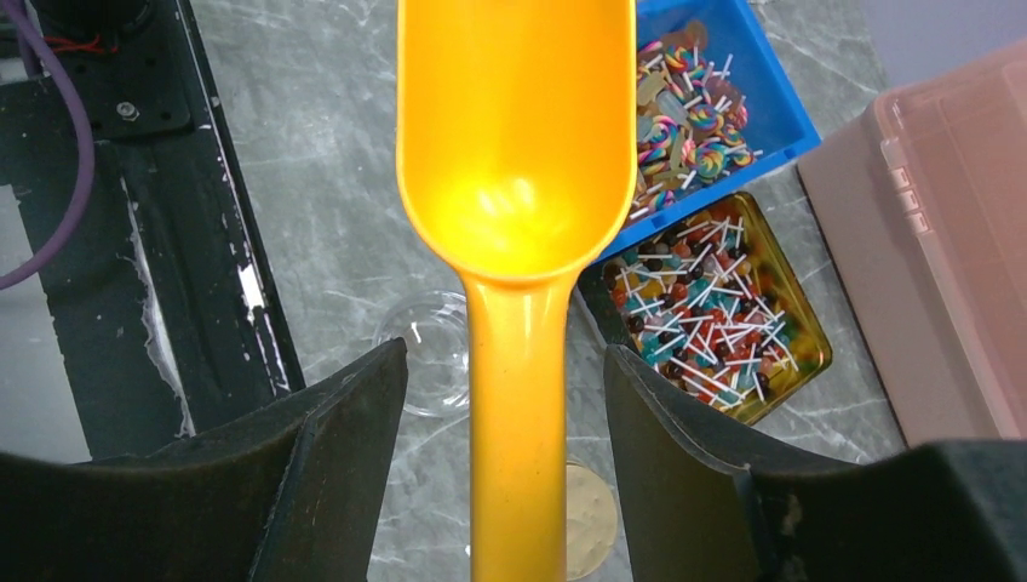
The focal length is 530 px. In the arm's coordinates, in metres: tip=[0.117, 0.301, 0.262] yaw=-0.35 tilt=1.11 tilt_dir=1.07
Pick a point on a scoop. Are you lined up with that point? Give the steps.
Scoop: at (515, 126)
Spot straight below the gripper: (502, 354)
Offset right in the picture: about -0.001 m
Offset up in the picture: about 0.062 m
Picture right, in the arm's axes = (cos(yaw), sin(yaw)) = (cos(-0.35), sin(-0.35)) = (0.939, -0.343)
Picture up, in the arm's axes = (-sin(yaw), cos(yaw)) = (0.343, 0.939)
Move = offset right * picture right + offset up * picture up = -0.001 * (0.939, -0.343) + 0.062 * (0.343, 0.939) = (0.020, 0.059) m
Goal = tip + move = (0.117, 0.301) + (0.020, 0.059) = (0.137, 0.360) m
Distance to move = sqrt(0.020^2 + 0.059^2) = 0.062 m
Lined up (within 0.02 m)? 0.062 >= 0.02, so no
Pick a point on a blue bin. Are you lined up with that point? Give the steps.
Blue bin: at (779, 132)
Spot straight below the gripper: (502, 354)
Offset right in the picture: about 0.270 m
Offset up in the picture: about 0.201 m
Picture right, in the arm's axes = (cos(yaw), sin(yaw)) = (cos(-0.35), sin(-0.35)) = (0.939, -0.343)
Picture up, in the arm's axes = (-sin(yaw), cos(yaw)) = (0.343, 0.939)
Move = offset right * picture right + offset up * picture up = 0.270 * (0.939, -0.343) + 0.201 * (0.343, 0.939) = (0.322, 0.096) m
Goal = tip + move = (0.117, 0.301) + (0.322, 0.096) = (0.439, 0.397) m
Distance to move = sqrt(0.322^2 + 0.096^2) = 0.336 m
Lined up (within 0.02 m)? 0.336 >= 0.02, so no
